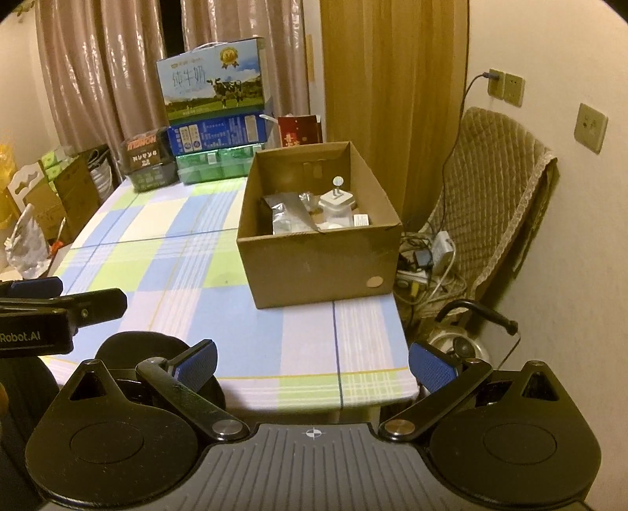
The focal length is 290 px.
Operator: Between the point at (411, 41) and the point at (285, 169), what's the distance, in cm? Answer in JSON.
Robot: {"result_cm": 61.1}
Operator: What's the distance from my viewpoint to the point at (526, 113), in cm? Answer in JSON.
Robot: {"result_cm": 52.8}
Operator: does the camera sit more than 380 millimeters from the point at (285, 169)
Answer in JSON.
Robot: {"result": true}
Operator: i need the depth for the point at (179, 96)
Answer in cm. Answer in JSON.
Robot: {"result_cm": 60.0}
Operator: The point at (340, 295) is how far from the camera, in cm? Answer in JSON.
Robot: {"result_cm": 42.9}
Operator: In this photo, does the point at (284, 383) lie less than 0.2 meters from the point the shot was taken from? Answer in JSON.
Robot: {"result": false}
